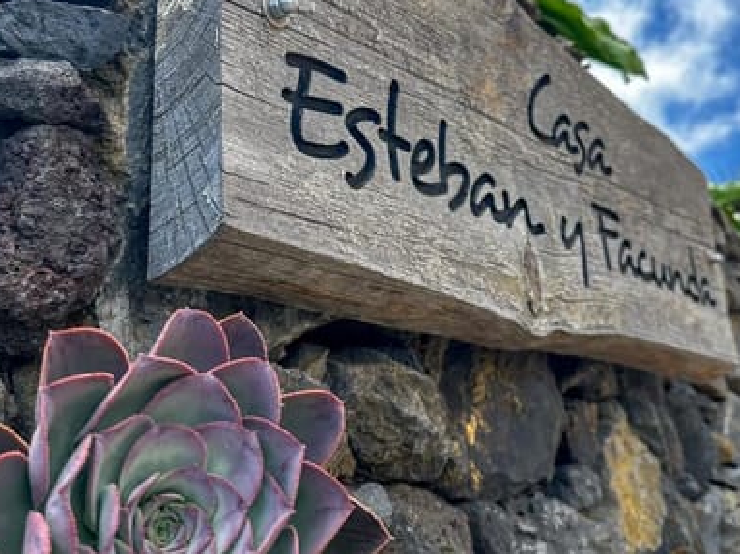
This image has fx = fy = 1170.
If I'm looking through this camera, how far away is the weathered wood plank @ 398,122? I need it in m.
0.710 m.
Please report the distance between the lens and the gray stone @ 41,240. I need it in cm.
56.7 cm.
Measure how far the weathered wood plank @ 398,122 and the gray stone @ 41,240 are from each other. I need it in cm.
23.4 cm.
